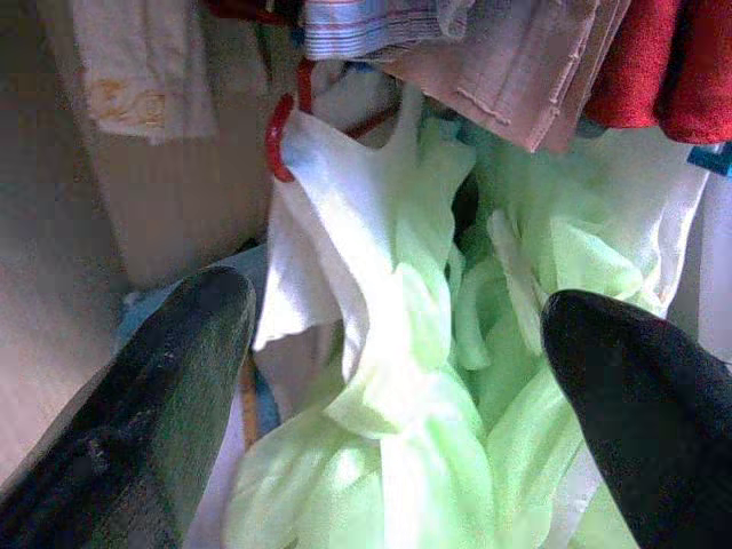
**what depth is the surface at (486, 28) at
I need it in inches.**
approximately 6.7 in

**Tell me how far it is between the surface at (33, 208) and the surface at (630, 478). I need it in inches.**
approximately 21.4 in

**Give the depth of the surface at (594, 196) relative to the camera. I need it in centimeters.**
approximately 31.2 cm

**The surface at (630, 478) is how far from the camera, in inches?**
approximately 3.0 in

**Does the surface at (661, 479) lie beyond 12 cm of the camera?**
nope

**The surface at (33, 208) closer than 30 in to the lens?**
yep

